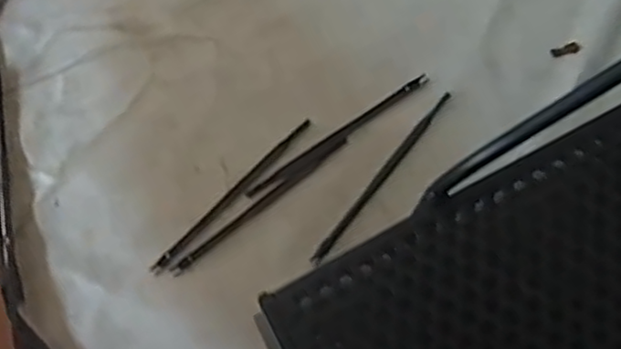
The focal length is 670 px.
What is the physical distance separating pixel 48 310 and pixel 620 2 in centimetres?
40.7

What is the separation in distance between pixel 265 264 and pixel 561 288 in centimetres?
16.8

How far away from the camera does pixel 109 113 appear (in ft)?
1.432

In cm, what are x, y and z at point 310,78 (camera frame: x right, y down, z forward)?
(0.0, -6.1, 42.5)

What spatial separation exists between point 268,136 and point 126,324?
0.144 metres

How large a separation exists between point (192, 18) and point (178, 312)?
0.190 meters

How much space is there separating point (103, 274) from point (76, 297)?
0.021 meters

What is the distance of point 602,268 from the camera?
316 mm

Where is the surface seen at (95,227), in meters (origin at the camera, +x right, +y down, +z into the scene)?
(-0.135, 0.033, 0.420)

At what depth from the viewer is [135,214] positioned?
0.420m

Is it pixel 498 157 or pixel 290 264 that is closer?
pixel 498 157

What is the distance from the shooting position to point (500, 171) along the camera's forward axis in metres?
0.327

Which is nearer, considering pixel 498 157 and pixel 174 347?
pixel 498 157

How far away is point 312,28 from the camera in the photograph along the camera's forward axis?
42.9cm

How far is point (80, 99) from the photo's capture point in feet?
1.444

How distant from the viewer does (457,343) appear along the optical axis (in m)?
0.312

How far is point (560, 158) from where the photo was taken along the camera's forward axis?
0.321 metres

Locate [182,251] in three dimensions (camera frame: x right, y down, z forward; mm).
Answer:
(-79, 48, 414)

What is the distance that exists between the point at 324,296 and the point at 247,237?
3.95 inches

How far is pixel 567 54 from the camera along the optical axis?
422 millimetres
